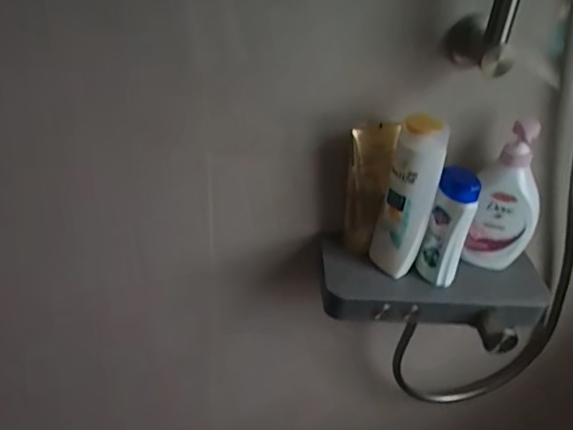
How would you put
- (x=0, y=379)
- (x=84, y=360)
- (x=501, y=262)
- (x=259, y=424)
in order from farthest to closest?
(x=259, y=424) → (x=84, y=360) → (x=501, y=262) → (x=0, y=379)

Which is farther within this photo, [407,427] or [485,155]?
[407,427]

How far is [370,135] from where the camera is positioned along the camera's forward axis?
63.3 cm

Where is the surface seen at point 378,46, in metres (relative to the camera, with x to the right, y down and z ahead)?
(0.139, -0.256, 0.779)

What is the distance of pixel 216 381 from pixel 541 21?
1038mm

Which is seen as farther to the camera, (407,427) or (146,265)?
(407,427)

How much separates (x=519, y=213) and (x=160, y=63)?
47.4 centimetres

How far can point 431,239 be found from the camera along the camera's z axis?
653 millimetres

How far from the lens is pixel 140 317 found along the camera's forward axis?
1141 mm

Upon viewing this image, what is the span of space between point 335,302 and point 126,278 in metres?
0.553

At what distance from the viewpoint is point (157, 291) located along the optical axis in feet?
3.626

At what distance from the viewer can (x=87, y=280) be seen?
1047 mm

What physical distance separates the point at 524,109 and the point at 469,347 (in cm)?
45.8

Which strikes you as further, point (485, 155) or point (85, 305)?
point (85, 305)

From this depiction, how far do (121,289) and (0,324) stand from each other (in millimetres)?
726

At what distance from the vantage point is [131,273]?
105.2cm

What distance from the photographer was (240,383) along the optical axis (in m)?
1.273

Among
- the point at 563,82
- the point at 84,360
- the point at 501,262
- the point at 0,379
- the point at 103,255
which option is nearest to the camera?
the point at 0,379

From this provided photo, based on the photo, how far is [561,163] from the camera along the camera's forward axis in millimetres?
688

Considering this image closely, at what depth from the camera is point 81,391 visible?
3.936 ft

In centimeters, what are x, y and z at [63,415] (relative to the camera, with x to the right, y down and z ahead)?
(-52.8, 47.4, 121.2)

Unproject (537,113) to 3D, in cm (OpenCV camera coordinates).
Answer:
(32.0, -12.9, 65.4)

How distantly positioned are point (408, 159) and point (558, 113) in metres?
0.221
